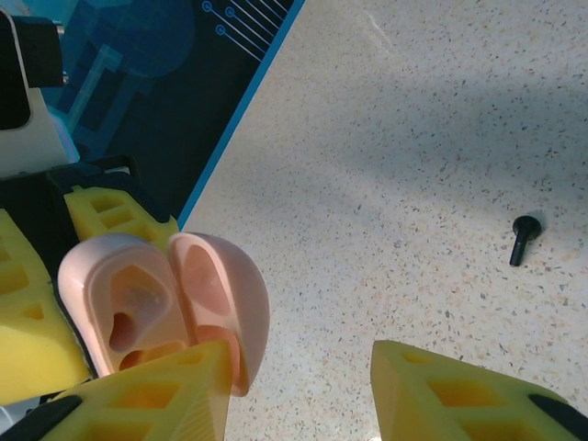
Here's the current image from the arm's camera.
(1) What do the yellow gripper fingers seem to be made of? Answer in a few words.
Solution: Plastic or rubber
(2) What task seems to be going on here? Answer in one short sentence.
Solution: A robot seems to be handling earbuds and their pink case.
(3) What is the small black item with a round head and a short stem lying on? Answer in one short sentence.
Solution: It is lying on the pale speckled surface.
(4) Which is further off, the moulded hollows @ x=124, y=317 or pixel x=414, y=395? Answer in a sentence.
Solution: Ranking the moulded hollows @ x=124, y=317 and pixel x=414, y=395 by depth, the farther comes out as the moulded hollows @ x=124, y=317.
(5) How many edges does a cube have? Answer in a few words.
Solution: Twelve edges
